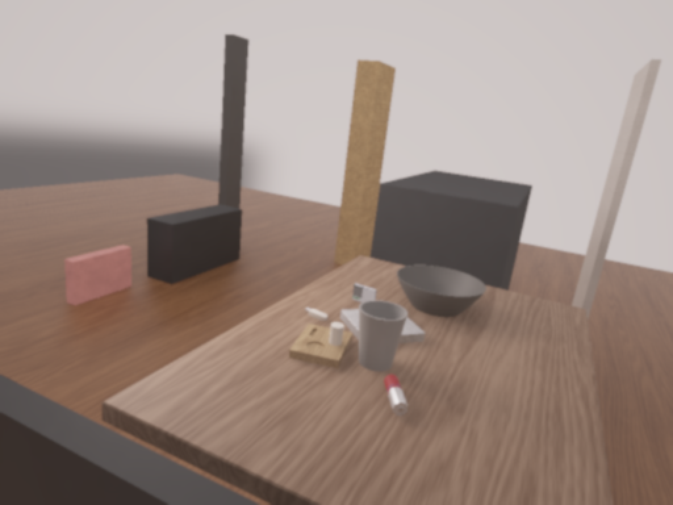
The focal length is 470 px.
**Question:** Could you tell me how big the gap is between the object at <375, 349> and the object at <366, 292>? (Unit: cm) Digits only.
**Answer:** 20.6

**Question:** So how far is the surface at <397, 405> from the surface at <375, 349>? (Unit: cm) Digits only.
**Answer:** 11.2

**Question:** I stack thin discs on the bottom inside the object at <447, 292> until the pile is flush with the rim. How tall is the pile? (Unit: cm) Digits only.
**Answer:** 5.8

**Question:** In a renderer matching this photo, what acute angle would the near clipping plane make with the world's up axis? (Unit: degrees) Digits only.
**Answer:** 16

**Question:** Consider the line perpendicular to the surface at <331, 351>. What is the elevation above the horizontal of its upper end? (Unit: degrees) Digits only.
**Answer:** 87

